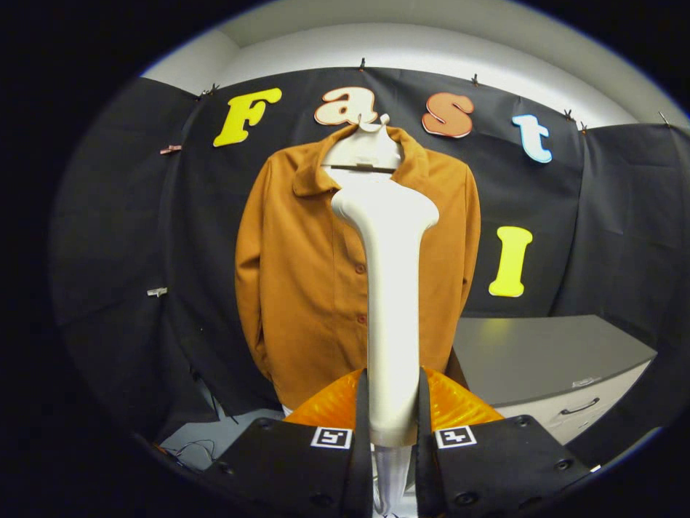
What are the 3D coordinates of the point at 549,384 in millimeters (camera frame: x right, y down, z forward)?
(294, 222, 208)

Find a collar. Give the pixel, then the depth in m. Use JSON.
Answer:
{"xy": [315, 180], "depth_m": 0.366}

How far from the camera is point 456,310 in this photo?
0.368 meters

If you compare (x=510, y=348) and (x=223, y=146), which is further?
(x=223, y=146)

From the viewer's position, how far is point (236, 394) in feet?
3.366

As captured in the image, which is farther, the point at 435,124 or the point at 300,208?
the point at 435,124

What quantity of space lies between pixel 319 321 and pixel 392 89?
978 millimetres

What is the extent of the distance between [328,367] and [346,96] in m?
1.016

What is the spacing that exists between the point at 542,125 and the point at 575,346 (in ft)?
3.492

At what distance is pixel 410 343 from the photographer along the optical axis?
0.116 metres

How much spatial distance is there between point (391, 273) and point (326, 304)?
0.970ft

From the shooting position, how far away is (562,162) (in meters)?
0.636

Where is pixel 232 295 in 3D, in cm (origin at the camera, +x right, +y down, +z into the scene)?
(-45.7, 15.4, 86.7)

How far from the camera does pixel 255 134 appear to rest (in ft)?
2.526

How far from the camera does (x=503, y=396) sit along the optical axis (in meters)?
0.215

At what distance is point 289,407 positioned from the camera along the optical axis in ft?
1.385

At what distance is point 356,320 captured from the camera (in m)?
0.402

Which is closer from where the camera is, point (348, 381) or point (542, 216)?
point (348, 381)
